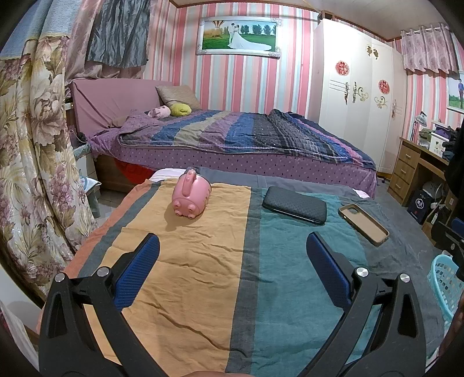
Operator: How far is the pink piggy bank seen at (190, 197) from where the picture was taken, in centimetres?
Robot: Approximately 33.2 cm.
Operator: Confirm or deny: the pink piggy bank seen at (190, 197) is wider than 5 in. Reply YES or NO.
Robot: NO.
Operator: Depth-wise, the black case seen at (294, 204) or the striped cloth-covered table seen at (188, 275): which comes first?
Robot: The striped cloth-covered table is closer to the camera.
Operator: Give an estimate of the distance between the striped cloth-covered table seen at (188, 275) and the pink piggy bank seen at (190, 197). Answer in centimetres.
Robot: Somewhere around 14.9 cm.
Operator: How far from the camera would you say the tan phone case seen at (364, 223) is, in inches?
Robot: The depth is 13.5 in.
